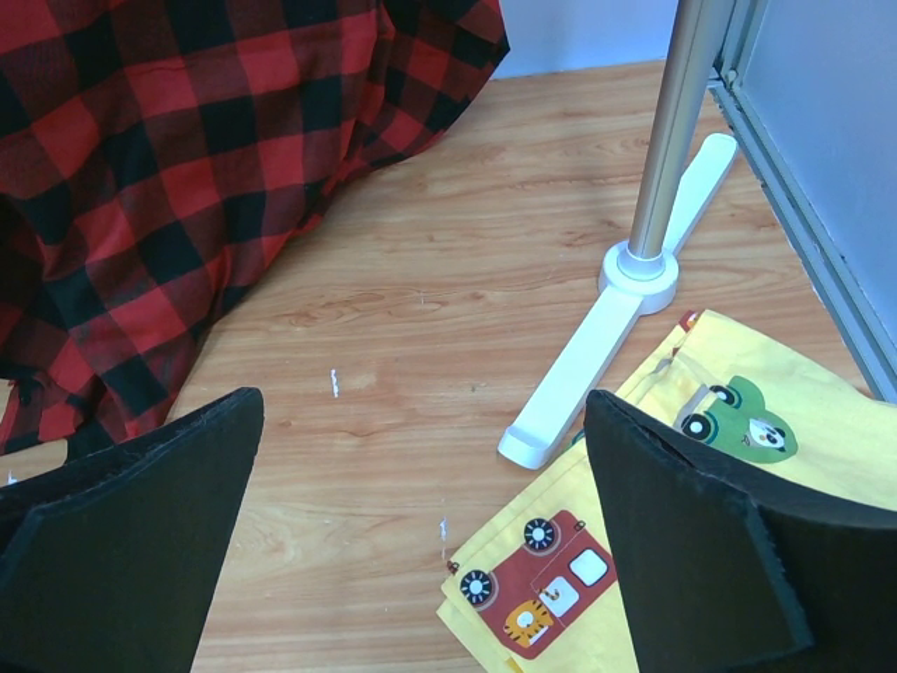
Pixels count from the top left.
> Should the hand be moved left or right to match up with the yellow cloth near column 721, row 382?
Right
> From the tips of the fingers, how far is it to the red cloth near column 178, row 136?
353 mm
> What's the forward offset of the yellow cloth near column 721, row 382 from the fingertips along the tool axis?
132 mm
